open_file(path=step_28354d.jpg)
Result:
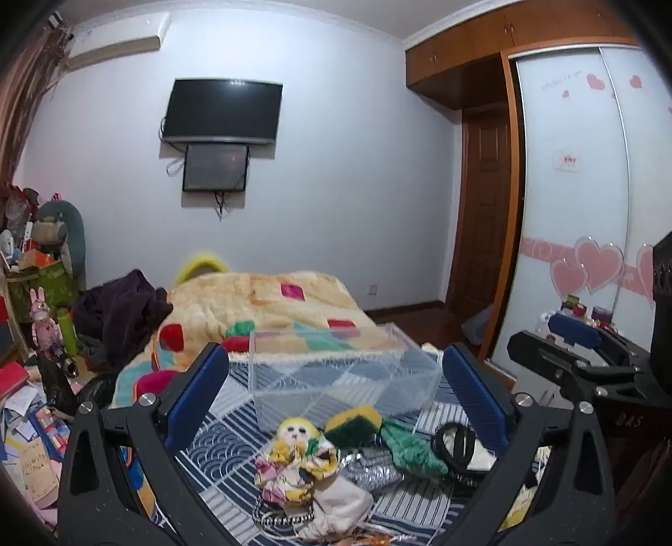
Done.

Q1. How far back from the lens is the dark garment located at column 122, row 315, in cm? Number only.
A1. 55.9

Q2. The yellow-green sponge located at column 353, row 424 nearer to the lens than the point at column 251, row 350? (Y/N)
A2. Y.

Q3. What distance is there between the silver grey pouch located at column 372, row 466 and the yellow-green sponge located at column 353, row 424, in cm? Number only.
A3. 5.4

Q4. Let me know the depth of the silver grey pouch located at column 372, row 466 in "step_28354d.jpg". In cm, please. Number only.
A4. 21.0

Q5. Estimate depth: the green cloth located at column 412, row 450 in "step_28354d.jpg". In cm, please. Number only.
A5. 21.4

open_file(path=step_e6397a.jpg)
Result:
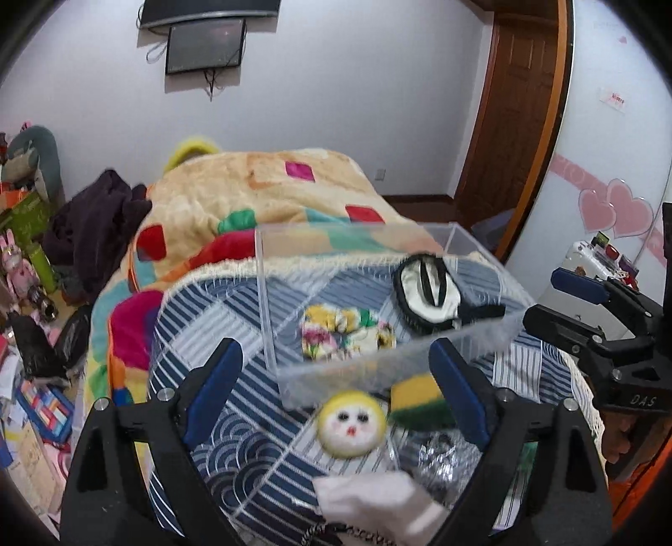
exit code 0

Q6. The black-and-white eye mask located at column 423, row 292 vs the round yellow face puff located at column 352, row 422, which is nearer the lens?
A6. round yellow face puff

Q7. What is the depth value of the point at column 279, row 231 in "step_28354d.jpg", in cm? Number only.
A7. 165.4

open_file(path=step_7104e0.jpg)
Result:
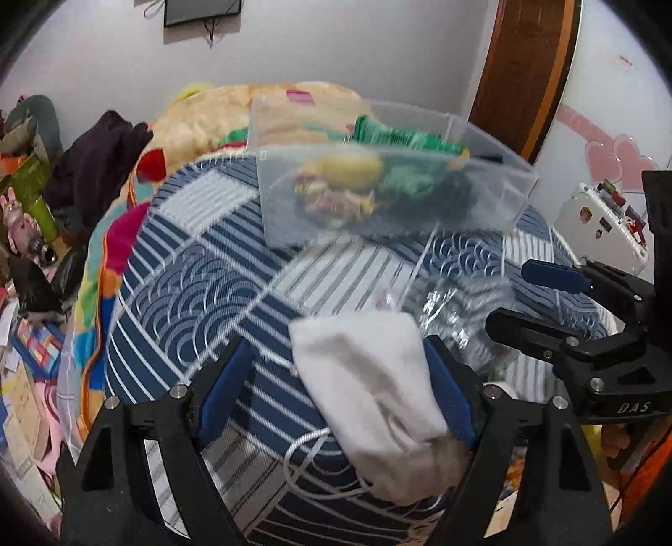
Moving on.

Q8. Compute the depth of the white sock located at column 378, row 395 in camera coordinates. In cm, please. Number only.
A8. 10.2

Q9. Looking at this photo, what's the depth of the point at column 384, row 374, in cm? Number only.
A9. 10.3

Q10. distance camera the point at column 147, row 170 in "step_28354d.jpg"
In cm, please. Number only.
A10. 116.9

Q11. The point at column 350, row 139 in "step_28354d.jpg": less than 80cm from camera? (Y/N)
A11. N.

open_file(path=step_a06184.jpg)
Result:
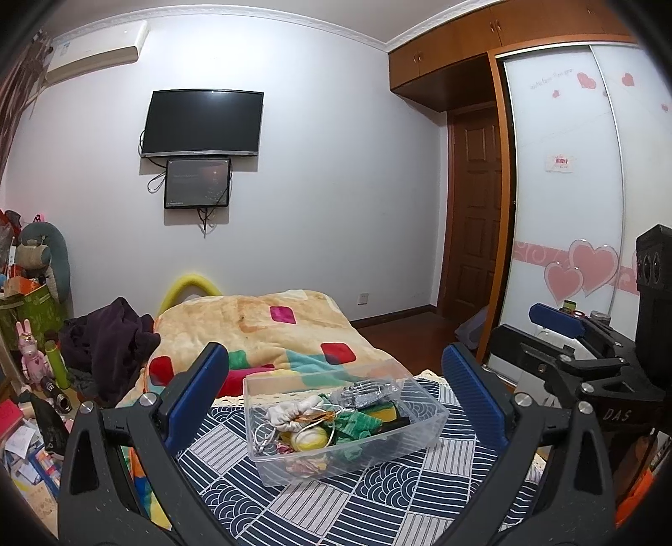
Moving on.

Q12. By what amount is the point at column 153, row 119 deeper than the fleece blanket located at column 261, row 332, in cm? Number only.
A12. 26.3

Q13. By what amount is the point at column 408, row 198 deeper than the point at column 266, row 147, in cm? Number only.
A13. 63.1

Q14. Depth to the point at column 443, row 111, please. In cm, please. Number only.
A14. 204.9

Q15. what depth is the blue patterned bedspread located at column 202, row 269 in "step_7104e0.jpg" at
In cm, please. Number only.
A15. 15.4

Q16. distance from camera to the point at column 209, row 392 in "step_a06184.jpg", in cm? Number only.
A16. 8.8

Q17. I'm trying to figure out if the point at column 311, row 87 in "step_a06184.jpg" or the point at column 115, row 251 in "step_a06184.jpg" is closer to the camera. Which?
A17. point at column 115, row 251 in "step_a06184.jpg"

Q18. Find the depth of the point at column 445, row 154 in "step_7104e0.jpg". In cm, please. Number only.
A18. 14.8

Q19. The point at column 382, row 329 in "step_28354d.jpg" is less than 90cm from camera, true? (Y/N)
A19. Y.

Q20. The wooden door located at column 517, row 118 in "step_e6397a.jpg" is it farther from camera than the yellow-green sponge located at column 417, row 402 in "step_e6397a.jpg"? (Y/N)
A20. Y.

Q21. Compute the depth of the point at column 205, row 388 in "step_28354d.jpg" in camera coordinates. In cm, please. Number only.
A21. 8.4

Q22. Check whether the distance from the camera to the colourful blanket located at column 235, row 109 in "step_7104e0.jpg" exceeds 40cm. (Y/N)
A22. Y.

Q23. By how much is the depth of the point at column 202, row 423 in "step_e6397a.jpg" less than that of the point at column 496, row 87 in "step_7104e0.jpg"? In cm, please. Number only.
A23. 130.5

